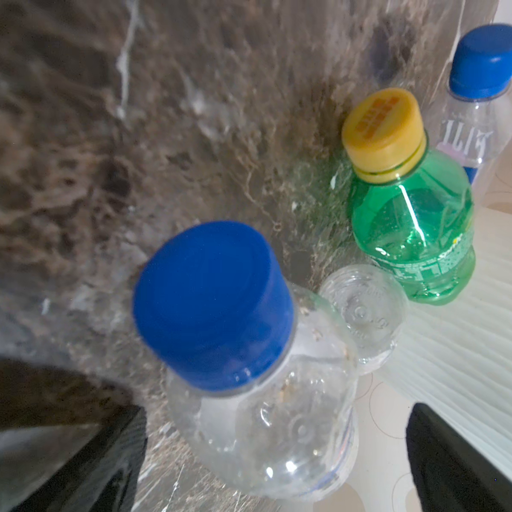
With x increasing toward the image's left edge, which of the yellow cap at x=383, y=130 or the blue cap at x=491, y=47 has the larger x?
The yellow cap.
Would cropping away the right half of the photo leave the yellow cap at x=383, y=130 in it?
No.
